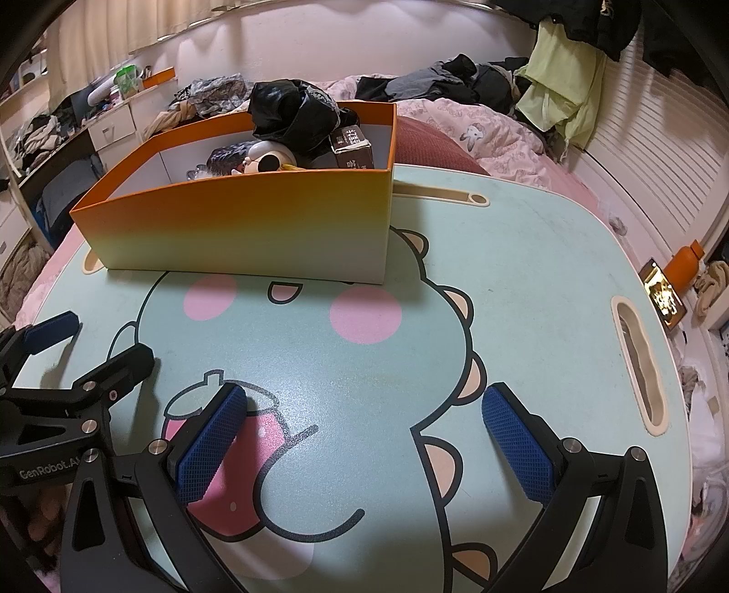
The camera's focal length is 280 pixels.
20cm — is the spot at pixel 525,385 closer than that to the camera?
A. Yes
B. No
A. Yes
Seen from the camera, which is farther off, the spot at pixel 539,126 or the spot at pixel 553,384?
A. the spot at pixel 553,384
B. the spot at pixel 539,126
B. the spot at pixel 539,126
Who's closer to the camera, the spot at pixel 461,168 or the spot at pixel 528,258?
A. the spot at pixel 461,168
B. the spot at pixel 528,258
B. the spot at pixel 528,258
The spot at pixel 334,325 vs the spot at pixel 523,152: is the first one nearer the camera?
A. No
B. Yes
B. Yes
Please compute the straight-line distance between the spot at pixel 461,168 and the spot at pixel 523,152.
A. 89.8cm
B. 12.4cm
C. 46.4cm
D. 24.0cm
C. 46.4cm
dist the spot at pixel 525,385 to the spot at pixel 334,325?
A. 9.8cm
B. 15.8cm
A. 9.8cm
